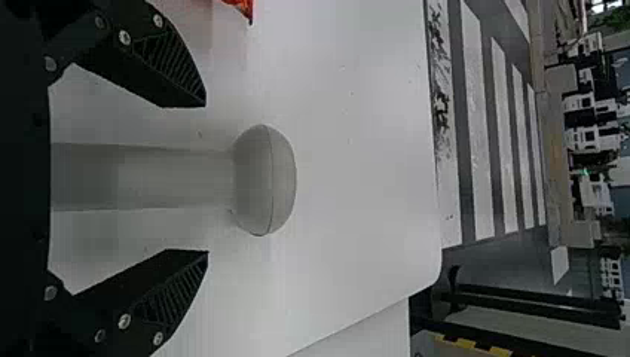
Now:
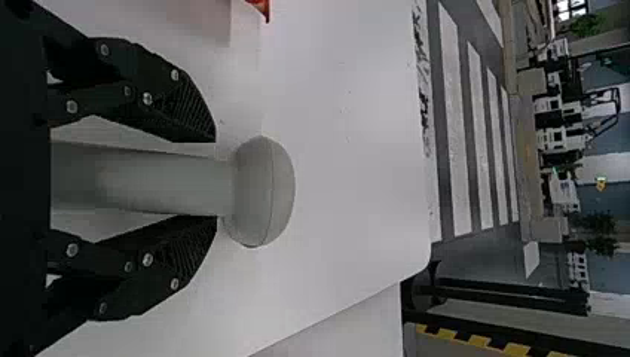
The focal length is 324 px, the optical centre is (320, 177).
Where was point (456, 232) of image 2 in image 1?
[478, 236]
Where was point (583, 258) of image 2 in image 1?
[617, 264]
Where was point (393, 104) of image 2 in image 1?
[401, 107]
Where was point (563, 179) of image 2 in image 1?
[595, 180]
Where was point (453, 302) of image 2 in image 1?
[474, 310]
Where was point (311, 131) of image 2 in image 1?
[305, 139]
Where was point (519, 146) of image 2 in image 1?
[546, 146]
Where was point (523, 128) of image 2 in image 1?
[551, 128]
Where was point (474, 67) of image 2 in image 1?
[498, 65]
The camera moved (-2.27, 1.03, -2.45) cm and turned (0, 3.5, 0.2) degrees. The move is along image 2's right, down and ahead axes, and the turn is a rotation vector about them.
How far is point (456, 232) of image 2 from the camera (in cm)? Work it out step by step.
Match in image 1: (478, 236)
Lens distortion: small
Corrected for the turn = (478, 236) rotated by (0, -3.5, -0.2) degrees = (454, 234)
Shift in x = 454 - 456 = -2 px, too small to triangulate
Depth ≈ 291.2 cm
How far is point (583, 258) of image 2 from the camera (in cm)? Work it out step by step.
Match in image 1: (617, 264)
Lens distortion: small
Corrected for the turn = (617, 264) rotated by (0, -3.5, -0.2) degrees = (583, 259)
Shift in y = 259 - 258 = 1 px, too small to triangulate
Depth ≈ 1128.8 cm
